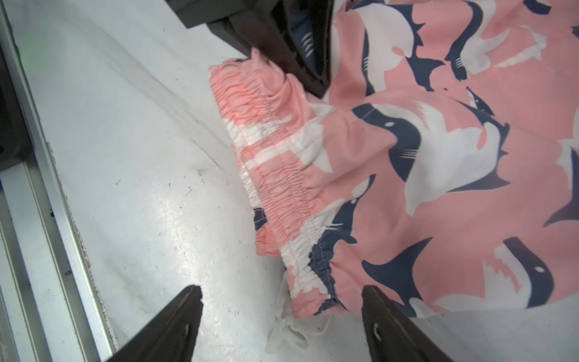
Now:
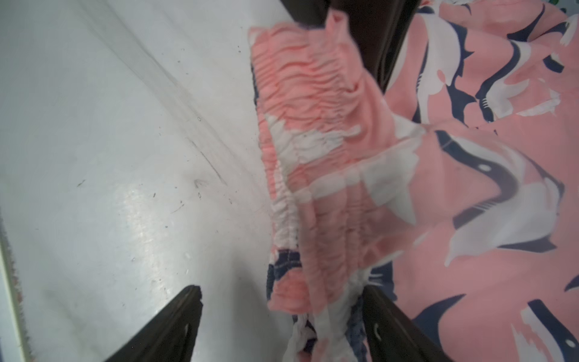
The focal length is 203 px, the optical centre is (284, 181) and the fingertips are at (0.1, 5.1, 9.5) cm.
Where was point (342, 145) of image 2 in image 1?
[278, 129]
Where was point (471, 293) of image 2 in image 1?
[438, 236]
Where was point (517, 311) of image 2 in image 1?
[491, 249]
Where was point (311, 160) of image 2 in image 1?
[255, 142]
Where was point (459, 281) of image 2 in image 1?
[426, 226]
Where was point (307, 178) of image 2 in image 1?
[252, 154]
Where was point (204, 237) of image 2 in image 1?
[209, 212]
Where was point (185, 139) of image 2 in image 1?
[187, 139]
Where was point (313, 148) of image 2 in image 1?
[255, 134]
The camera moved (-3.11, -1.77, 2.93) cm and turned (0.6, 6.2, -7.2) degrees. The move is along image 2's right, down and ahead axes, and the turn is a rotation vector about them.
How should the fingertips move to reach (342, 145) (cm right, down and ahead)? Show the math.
In image 1: (278, 129)
Lens distortion: small
Corrected for the turn = (278, 129) rotated by (-0.6, -6.2, 7.2) degrees = (262, 129)
Parallax in x = 262 - 342 = -80 px
Pixels from centre = 262 - 284 = -22 px
Depth = (focal length * move right - pixels from centre * move ahead) / parallax = (203 * (-3.11) - (-22) * 2.93) / (-80) = (-631.33 - (-64.46)) / (-80) = -566.87 / (-80) = 7.1 cm
Right of the camera = (x - centre x) * depth / focal length = (342 - 284) * 7.1 / 203 = 2.0 cm
Down from the camera = (y - centre y) * depth / focal length = (145 - 181) * 7.1 / 203 = -1.3 cm
Offset = (right, down, depth) - fingertips = (2.0, -1.3, 7.1) - (0.1, 5.1, 9.5) = (1.9, -6.4, -2.4) cm
Would closing now pinch that exact spot? no
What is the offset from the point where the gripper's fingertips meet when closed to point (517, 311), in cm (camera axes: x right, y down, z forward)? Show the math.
In image 1: (491, 249)
Lens distortion: small
Corrected for the turn = (491, 249) rotated by (-0.6, -6.2, 7.2) degrees = (442, 267)
Parallax in x = 442 - 517 = -75 px
Pixels from centre = 442 - 284 = 158 px
Depth = (focal length * move right - pixels from centre * move ahead) / parallax = (203 * (-3.11) - 158 * 2.93) / (-75) = (-631.33 - 462.94) / (-75) = -1094.27 / (-75) = 14.6 cm
Right of the camera ≈ 16.8 cm
Down from the camera ≈ 8.8 cm
Offset = (right, down, depth) - fingertips = (16.8, 8.8, 14.6) - (0.1, 5.1, 9.5) = (16.7, 3.7, 5.1) cm
Would closing now pinch that exact spot? no
